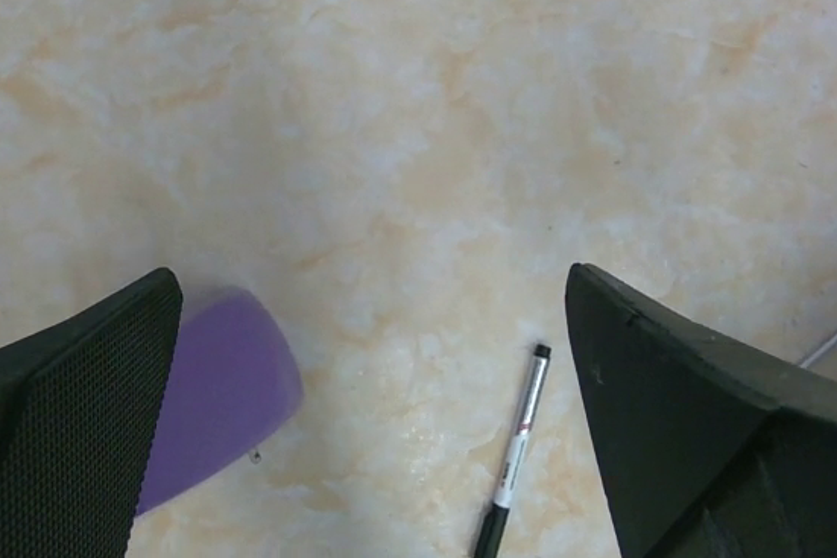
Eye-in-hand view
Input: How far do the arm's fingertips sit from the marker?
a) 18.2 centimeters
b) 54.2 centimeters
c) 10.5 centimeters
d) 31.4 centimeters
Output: d)
